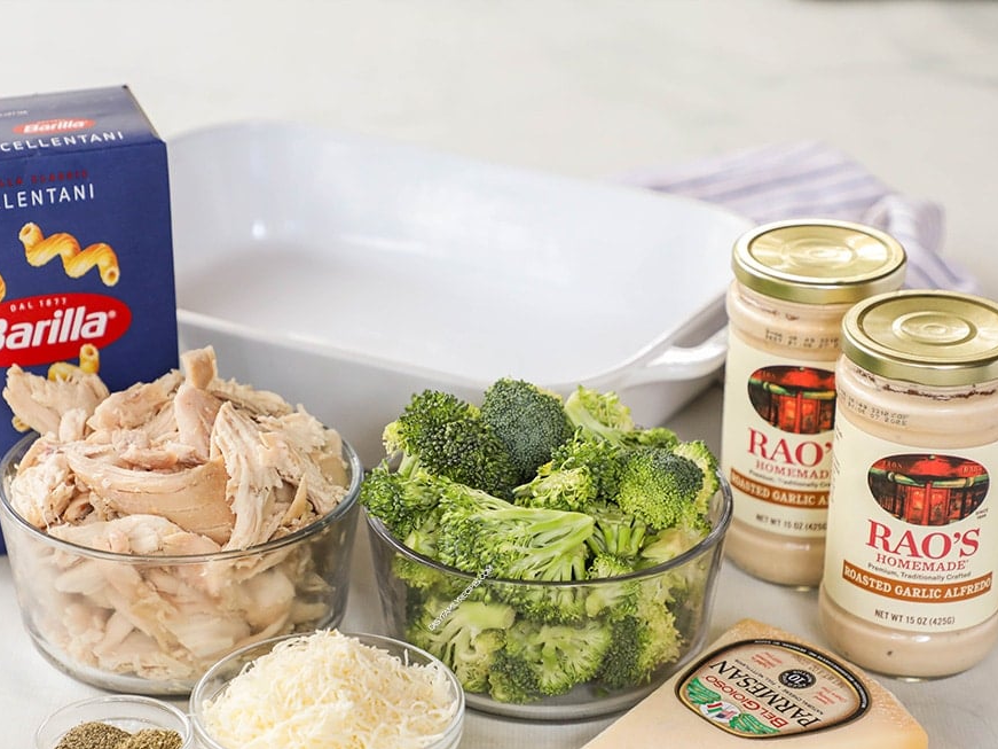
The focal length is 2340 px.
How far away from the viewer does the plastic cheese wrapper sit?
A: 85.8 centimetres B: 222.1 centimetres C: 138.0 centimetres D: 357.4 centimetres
A: 85.8 centimetres

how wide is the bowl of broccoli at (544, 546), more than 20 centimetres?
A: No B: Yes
A: No

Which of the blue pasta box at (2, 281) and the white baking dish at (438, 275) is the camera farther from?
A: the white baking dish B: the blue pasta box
A: the white baking dish

